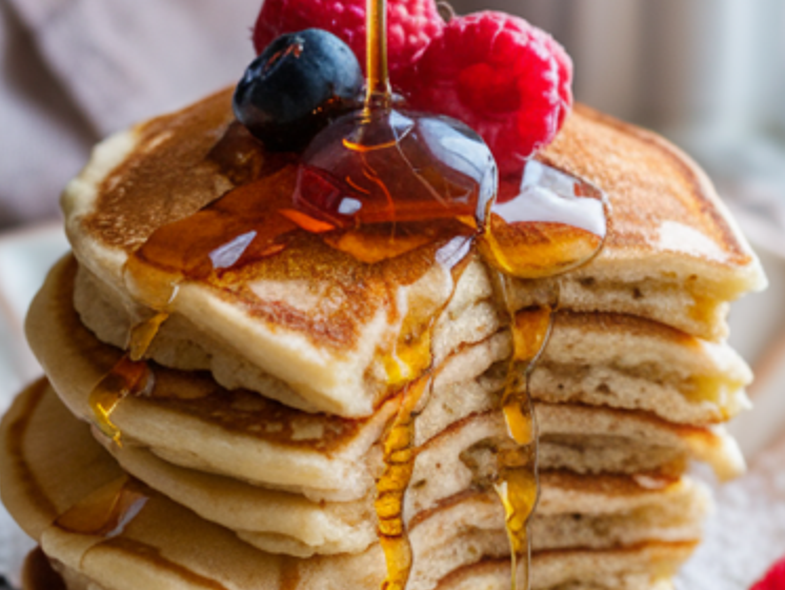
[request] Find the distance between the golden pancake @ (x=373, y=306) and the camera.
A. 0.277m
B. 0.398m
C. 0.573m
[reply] B.
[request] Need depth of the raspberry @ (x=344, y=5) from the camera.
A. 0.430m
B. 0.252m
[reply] A.
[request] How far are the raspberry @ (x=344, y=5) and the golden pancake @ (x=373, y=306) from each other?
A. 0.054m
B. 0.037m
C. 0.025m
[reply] A.
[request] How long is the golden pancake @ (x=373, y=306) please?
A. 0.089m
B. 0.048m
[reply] A.
